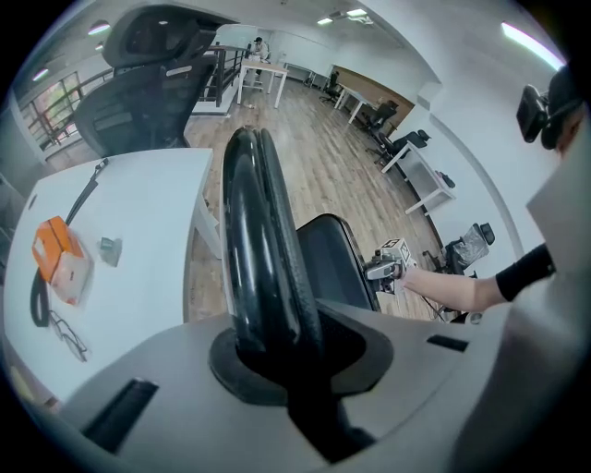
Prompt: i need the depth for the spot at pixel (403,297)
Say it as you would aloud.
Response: one hundred nineteen centimetres

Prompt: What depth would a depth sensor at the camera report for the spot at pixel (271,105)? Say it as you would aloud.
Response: two hundred three centimetres

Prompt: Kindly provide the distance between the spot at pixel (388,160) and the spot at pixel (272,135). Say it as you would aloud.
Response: two hundred twenty-two centimetres

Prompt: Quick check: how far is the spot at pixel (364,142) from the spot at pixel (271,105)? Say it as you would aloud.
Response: one hundred ninety-seven centimetres

